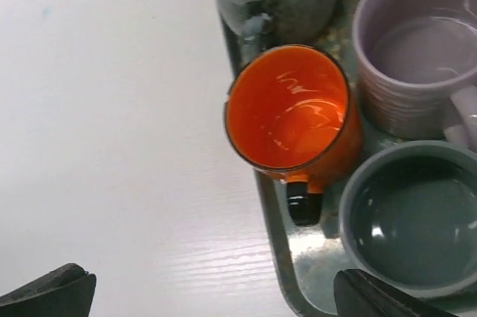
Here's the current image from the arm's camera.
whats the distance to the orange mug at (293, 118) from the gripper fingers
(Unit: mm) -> approx. 241 mm
